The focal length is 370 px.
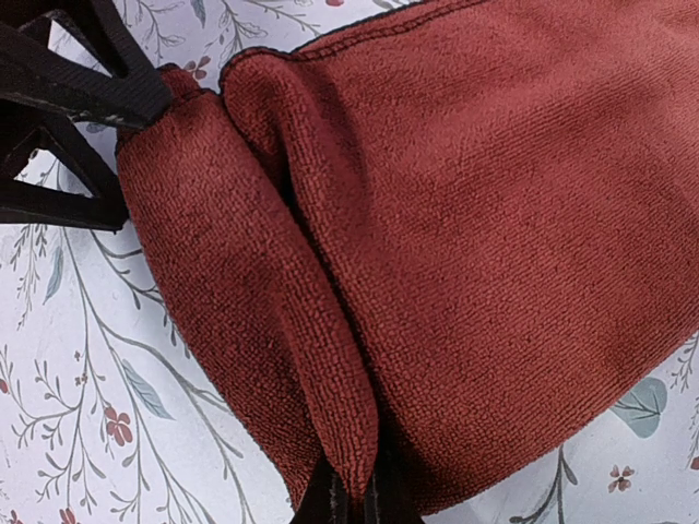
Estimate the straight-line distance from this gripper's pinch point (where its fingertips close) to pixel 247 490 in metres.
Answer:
0.043

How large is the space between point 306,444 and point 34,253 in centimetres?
15.5

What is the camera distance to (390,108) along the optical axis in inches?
4.14

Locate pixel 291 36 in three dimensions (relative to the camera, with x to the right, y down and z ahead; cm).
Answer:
(-2.4, -8.9, 13.0)

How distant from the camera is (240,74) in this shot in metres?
0.094

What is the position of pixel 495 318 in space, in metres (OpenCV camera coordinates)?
(0.037, 0.015, 0.089)

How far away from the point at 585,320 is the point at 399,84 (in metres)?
0.087

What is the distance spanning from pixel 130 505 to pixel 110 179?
0.129m

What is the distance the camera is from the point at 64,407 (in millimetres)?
117

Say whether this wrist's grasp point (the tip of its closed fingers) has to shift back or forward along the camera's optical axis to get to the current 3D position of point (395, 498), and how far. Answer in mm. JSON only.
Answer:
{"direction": "back", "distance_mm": 31}

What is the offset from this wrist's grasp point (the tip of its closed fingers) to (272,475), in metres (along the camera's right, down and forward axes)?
(-0.026, 0.016, 0.009)

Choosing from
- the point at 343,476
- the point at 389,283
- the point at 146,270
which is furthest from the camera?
the point at 146,270

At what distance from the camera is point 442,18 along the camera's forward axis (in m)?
0.110

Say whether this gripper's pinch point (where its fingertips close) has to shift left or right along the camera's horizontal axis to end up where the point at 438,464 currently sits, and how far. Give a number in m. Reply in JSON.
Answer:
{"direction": "right", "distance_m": 0.020}

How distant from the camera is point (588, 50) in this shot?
97mm

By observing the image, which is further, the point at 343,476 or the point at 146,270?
the point at 146,270

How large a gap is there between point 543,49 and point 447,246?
0.079 m

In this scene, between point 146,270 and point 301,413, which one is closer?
point 301,413

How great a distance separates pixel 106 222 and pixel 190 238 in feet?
0.184

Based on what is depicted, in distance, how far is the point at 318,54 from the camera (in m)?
0.112

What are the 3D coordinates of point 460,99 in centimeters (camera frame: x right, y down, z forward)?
(3.3, -4.9, 10.3)

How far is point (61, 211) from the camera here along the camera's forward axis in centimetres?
10.4

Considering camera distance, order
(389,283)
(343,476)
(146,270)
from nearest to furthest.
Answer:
(343,476)
(389,283)
(146,270)

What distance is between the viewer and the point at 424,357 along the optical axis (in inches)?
3.38

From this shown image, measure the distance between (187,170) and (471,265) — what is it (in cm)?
7.9

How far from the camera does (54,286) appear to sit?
0.418 feet
